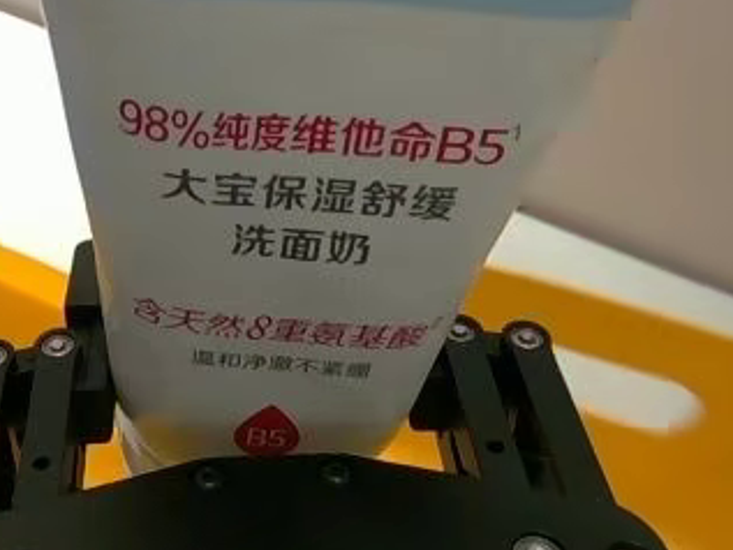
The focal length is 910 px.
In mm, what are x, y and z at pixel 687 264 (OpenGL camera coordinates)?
(160, 7, -489)

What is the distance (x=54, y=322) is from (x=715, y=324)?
33.0 cm

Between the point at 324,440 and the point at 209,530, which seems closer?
the point at 209,530

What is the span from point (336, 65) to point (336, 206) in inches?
0.83

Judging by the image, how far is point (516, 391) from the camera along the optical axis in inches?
6.17

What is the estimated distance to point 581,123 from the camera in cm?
44.3

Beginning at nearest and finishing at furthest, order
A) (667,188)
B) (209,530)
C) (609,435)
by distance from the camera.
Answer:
1. (209,530)
2. (609,435)
3. (667,188)

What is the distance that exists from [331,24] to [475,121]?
1.9 centimetres

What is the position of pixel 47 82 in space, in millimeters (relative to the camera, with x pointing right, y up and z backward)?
(-167, 101, -453)

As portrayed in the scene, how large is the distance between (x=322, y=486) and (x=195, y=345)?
25 mm

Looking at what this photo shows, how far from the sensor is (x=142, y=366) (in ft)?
0.435

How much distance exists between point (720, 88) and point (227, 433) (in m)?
0.333

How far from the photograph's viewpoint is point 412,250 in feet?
0.361

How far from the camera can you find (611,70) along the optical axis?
0.417m

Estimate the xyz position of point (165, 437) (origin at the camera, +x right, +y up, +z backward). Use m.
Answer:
(-0.032, -0.026, -0.146)

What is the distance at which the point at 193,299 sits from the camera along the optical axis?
0.117m

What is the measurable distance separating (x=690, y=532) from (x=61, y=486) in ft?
1.084

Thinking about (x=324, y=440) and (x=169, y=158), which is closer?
(x=169, y=158)

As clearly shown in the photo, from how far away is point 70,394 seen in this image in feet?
0.459

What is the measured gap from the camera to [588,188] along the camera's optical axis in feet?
1.545

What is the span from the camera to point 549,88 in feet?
0.296

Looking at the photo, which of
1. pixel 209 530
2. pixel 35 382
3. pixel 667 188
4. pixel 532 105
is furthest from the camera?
pixel 667 188

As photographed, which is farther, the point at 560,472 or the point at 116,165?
the point at 560,472
